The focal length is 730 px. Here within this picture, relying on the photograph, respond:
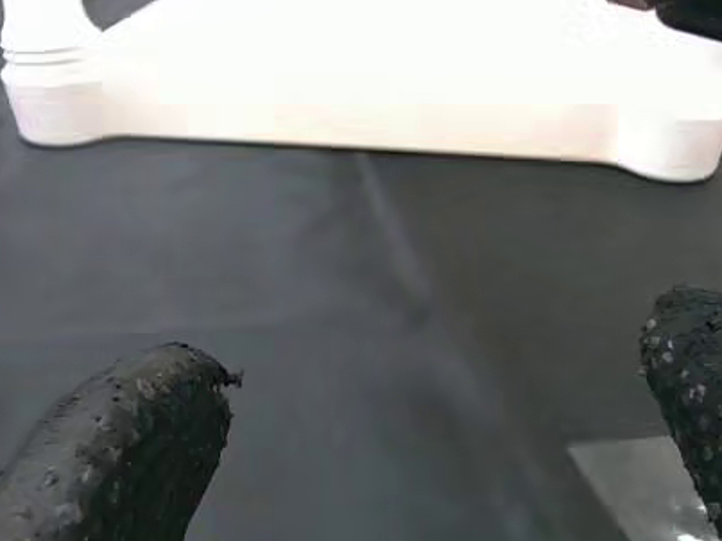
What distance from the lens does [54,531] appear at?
6.2 centimetres

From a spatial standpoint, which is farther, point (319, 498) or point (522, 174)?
point (522, 174)

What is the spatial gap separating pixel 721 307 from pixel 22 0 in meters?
0.351

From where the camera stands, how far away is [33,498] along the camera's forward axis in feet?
0.208

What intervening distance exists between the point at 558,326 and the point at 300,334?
8.7 centimetres

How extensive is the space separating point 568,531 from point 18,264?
21.1cm

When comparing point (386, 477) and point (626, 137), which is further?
point (626, 137)

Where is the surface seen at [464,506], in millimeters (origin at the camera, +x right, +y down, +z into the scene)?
(26, 59, 178)

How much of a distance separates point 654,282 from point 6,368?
0.226m

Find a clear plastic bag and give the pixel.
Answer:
(674, 527)

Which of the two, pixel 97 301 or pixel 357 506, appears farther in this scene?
pixel 97 301

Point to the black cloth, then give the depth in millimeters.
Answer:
[352,323], 244 millimeters

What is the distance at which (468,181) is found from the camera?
0.344m

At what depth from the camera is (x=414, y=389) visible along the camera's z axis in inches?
8.49

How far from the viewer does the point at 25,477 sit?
6.6cm

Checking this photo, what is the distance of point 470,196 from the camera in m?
0.330

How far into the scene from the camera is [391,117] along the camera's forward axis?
361mm

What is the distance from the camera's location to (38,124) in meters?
0.361

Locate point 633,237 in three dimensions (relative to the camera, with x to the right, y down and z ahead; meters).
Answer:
(0.116, -0.014, 0.303)
